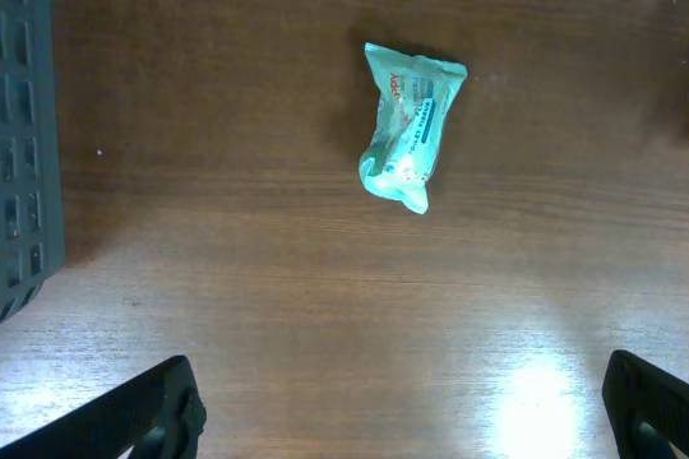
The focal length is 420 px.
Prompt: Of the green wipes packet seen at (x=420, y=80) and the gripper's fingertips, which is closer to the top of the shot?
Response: The green wipes packet seen at (x=420, y=80) is closer to the top edge than the gripper's fingertips.

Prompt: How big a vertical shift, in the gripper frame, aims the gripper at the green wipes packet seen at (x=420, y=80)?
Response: Looking through the wrist camera, the vertical separation between the gripper's forward line and the green wipes packet seen at (x=420, y=80) is 3.6 centimeters up.

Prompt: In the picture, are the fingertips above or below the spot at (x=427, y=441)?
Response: The fingertips appear above the spot at (x=427, y=441) in the picture.

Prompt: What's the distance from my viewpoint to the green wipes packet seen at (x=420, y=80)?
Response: From where the picture was taken, the green wipes packet seen at (x=420, y=80) is about 31.3 centimeters away.

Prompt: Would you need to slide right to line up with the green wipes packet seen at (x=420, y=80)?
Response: Yes

